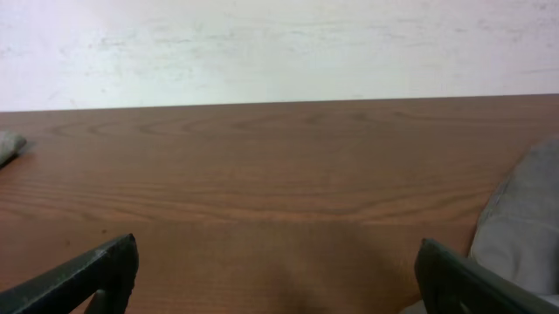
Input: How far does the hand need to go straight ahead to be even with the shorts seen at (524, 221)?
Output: 16.9 centimeters
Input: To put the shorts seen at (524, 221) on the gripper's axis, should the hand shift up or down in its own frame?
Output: down
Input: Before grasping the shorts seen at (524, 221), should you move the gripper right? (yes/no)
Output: yes
